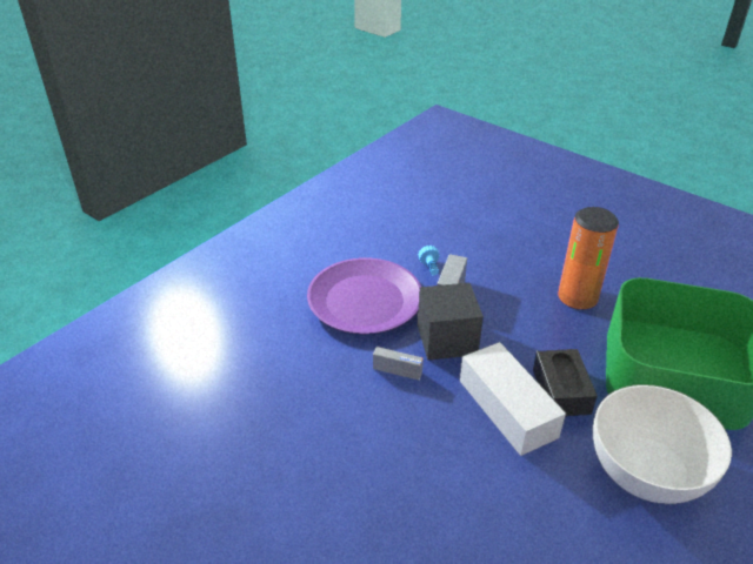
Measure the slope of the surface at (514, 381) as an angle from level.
approx. 0 degrees
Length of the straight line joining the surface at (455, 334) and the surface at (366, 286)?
approx. 17.5 cm
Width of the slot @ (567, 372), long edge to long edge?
approx. 2.5 cm
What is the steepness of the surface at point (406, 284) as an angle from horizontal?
approx. 27 degrees
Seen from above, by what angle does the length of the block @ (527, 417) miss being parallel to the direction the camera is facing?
approx. 28 degrees
